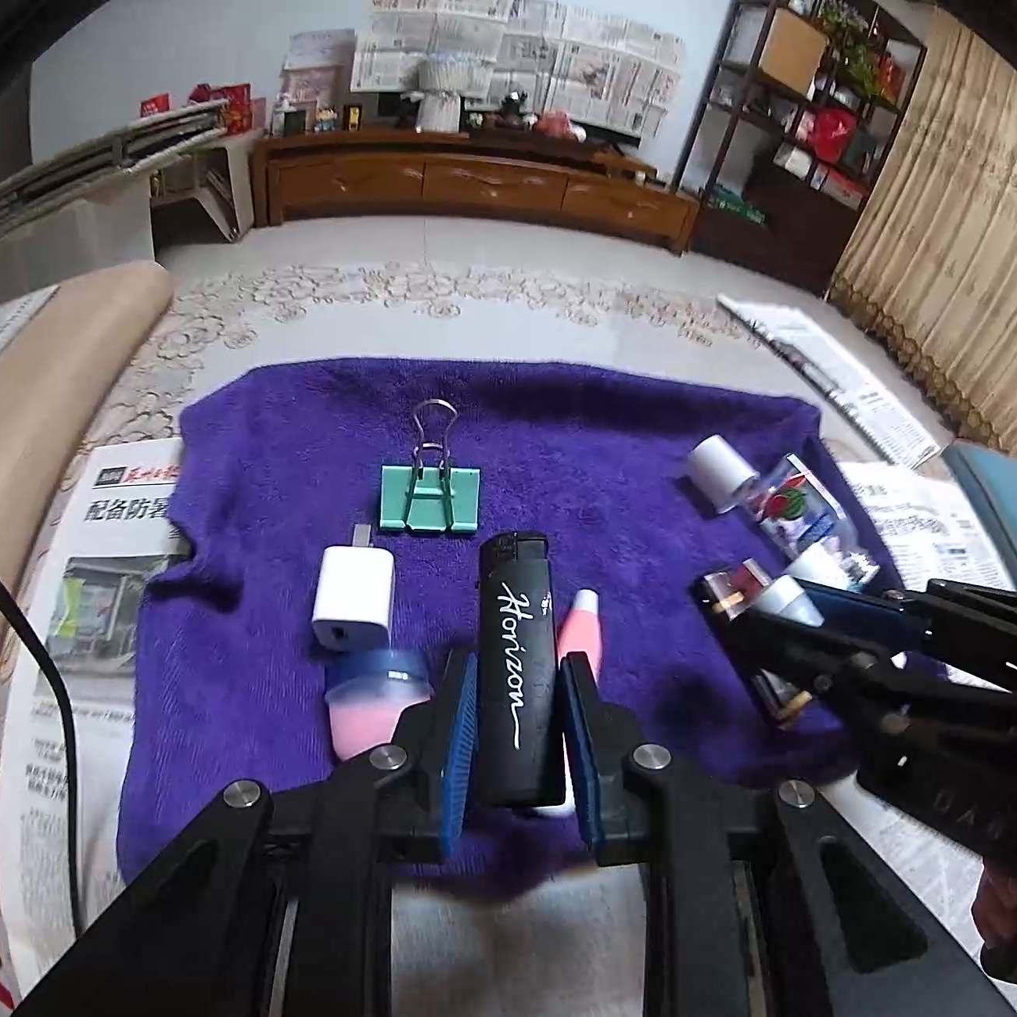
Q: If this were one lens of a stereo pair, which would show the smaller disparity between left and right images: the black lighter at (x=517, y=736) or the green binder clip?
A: The green binder clip.
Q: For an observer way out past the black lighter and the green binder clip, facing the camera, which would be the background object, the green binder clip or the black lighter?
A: The black lighter.
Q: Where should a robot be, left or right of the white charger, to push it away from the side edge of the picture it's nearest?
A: Left.
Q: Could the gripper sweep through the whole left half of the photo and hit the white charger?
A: Yes.
